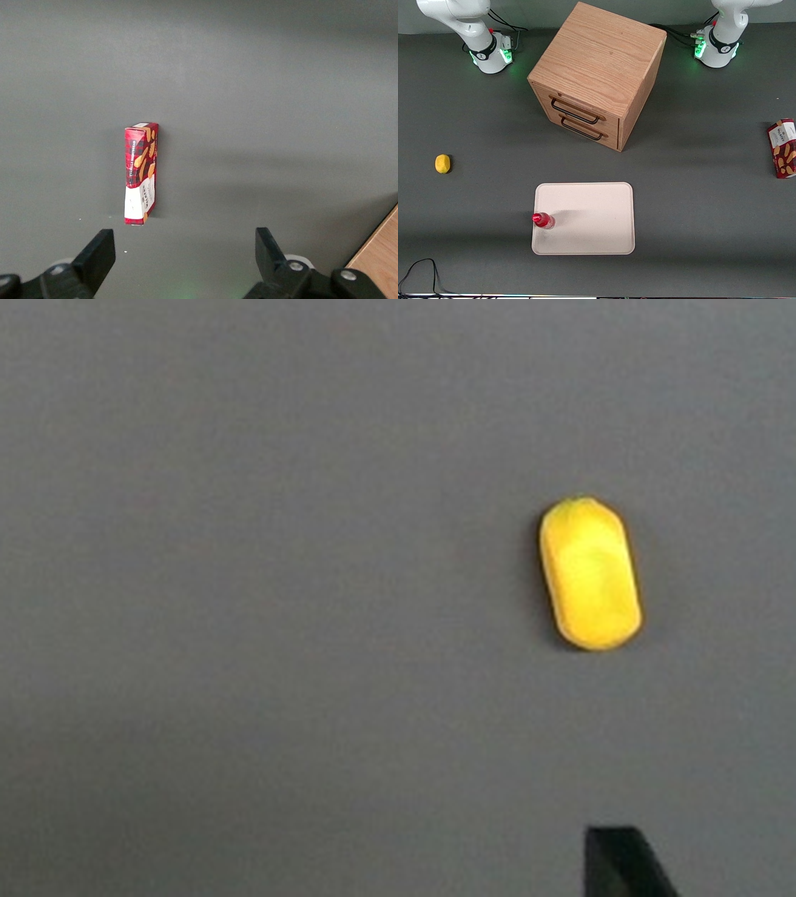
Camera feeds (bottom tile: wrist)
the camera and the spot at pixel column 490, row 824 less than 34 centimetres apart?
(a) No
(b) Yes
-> a
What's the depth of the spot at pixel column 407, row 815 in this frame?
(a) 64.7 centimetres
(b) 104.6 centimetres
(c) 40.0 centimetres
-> a
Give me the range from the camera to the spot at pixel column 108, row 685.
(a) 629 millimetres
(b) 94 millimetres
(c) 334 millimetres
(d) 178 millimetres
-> a
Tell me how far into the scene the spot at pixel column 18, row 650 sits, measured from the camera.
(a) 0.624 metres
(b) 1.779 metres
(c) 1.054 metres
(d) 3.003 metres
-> a
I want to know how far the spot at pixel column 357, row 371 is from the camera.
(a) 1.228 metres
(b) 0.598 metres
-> b
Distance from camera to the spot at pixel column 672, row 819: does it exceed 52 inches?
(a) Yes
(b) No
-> b
